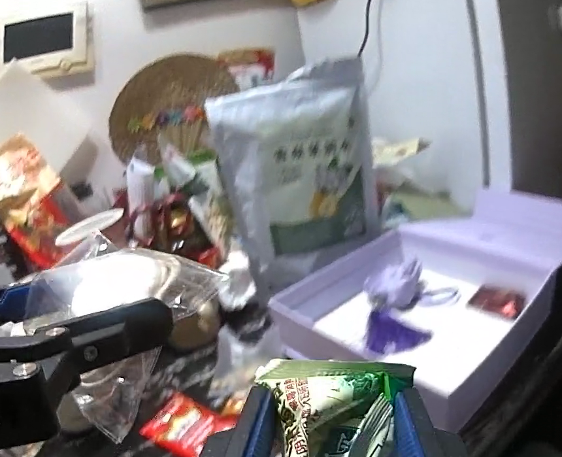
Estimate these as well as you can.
the open lilac box @ (481, 388) observed depth: 27.4 cm
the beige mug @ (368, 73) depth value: Not in view
the small red square @ (496, 299) depth: 39.8 cm
